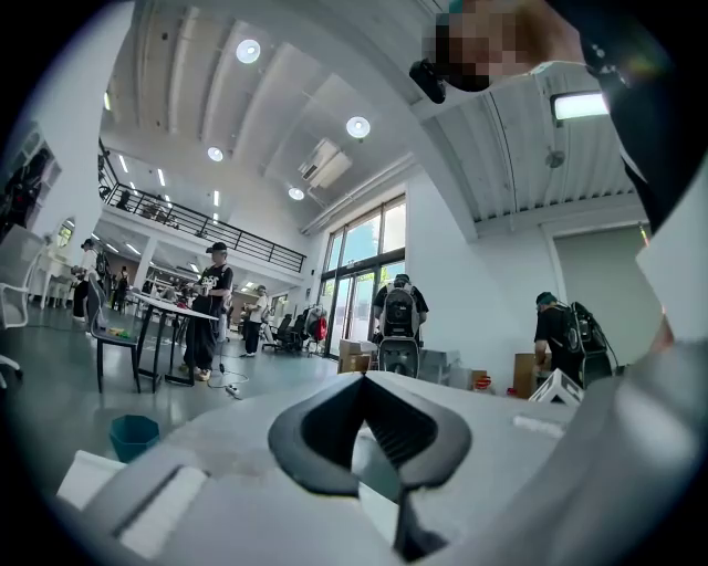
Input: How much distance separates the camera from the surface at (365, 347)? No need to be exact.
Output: around 228 centimetres
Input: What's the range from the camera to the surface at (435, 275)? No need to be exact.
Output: around 256 centimetres
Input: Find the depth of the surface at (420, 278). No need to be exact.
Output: around 275 centimetres
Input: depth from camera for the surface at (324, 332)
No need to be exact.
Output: around 437 centimetres
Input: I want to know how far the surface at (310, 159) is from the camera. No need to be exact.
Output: around 386 centimetres
